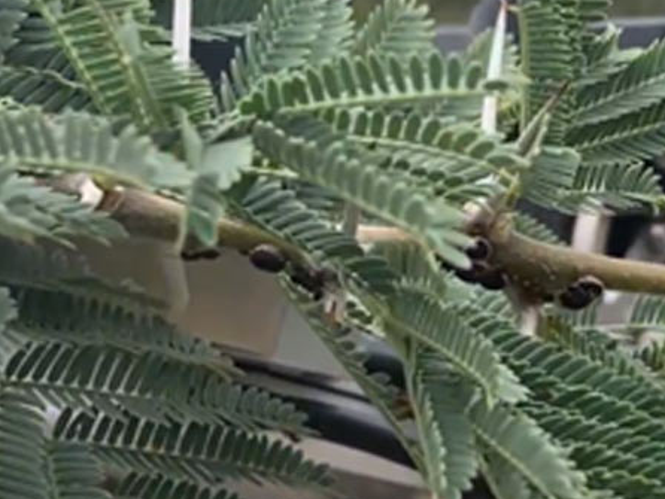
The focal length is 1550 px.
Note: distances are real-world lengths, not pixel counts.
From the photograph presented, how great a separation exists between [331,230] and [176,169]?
0.18 feet

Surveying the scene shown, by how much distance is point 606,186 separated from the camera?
34cm

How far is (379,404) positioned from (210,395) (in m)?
0.04

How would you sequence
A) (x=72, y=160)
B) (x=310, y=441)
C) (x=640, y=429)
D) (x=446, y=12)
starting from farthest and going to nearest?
(x=446, y=12), (x=310, y=441), (x=640, y=429), (x=72, y=160)

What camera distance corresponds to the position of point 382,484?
47cm

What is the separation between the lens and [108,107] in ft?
0.89

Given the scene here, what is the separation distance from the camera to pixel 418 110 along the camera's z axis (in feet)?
0.87

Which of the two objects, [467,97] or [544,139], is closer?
[467,97]

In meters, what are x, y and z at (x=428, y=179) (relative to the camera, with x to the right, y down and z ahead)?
(0.02, -0.01, 0.27)

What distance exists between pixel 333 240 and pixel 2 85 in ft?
0.29

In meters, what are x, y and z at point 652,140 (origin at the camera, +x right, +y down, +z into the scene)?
(0.07, -0.02, 0.35)

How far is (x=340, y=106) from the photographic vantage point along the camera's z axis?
26cm

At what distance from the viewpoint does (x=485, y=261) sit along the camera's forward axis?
305 mm

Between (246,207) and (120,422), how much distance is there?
0.07m

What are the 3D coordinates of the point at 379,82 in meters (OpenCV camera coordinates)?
(0.01, -0.03, 0.26)

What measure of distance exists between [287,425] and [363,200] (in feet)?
0.37

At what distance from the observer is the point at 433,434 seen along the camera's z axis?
27 cm

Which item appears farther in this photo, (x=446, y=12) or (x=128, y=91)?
(x=446, y=12)

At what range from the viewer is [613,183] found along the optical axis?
13.5 inches

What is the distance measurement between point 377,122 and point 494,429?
6cm

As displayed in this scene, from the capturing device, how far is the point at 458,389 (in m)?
0.28

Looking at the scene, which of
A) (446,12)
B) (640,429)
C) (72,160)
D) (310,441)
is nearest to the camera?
(72,160)

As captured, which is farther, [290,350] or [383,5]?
[290,350]
